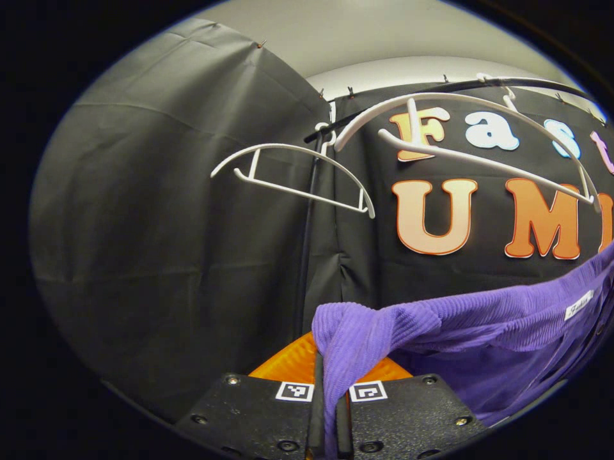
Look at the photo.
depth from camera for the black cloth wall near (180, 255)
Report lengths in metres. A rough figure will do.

0.40 metres

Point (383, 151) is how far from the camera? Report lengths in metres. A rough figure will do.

0.82 metres

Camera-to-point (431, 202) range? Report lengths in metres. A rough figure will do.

0.68 metres

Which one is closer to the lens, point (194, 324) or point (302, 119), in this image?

point (194, 324)

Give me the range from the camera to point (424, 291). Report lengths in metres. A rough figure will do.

0.68 metres

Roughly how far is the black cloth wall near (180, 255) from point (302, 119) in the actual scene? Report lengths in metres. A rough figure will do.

0.77 metres

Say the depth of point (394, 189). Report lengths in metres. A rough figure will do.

0.78 metres

